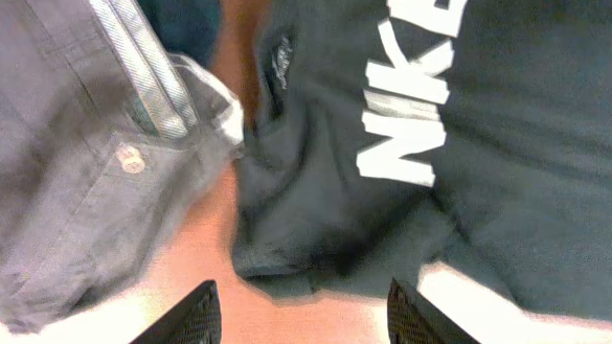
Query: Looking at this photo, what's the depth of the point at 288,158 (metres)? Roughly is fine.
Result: Depth: 0.36 metres.
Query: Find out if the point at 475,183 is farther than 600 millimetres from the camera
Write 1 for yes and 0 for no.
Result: 0
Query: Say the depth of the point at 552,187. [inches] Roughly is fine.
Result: Its depth is about 15 inches.
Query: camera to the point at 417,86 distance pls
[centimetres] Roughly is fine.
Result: Around 36 centimetres.
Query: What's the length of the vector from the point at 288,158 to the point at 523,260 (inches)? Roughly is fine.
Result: roughly 12 inches
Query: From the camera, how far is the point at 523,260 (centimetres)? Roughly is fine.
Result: Its depth is about 40 centimetres.
